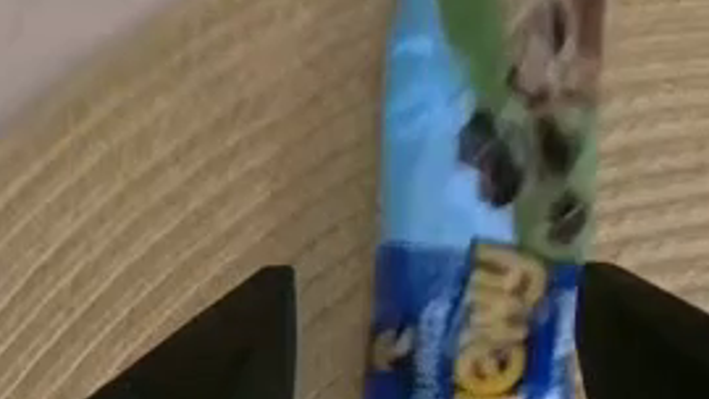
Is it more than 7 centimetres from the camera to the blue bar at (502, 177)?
Yep

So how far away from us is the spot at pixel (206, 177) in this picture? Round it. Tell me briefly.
Close to 14 centimetres.

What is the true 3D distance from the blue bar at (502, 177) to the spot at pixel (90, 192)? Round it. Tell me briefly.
I get 7 centimetres.

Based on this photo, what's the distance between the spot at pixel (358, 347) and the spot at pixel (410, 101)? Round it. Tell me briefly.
roughly 4 centimetres

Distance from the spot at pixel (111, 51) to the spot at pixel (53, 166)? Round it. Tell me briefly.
Roughly 2 centimetres in a straight line.

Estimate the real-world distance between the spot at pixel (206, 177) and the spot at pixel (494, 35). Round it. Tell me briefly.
Close to 5 centimetres.

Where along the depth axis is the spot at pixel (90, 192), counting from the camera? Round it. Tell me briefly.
I'd say 14 centimetres.

